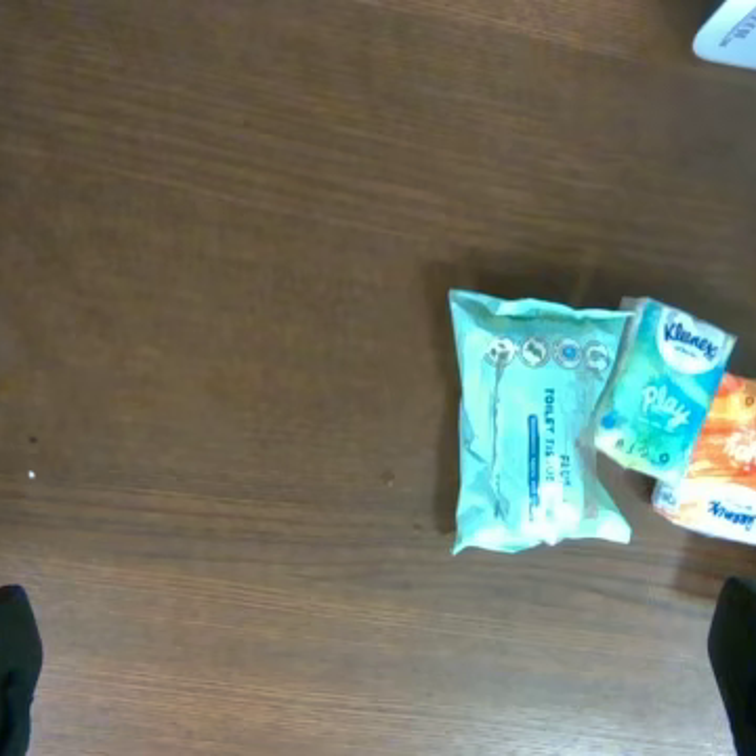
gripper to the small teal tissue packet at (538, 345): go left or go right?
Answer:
Right, as far as I can tell.
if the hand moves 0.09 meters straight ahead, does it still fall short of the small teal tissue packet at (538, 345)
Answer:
yes
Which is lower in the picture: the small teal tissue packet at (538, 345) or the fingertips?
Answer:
In the picture, the fingertips appear lower than the small teal tissue packet at (538, 345).
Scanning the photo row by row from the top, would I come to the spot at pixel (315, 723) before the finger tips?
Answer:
No.
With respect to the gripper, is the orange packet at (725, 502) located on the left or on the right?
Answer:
Looks like right.
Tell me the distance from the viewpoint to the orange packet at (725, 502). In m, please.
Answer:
It's about 0.325 meters away.
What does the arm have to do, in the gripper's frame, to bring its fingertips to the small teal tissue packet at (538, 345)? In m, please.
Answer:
It's 0.071 meters right, 0.048 meters down and 0.210 meters forward in the gripper's frame.
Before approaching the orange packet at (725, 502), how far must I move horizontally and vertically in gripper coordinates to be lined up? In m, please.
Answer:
To line the gripper up with the orange packet at (725, 502) in its own frame, it should move 0.165 meters right and 0.124 meters down.
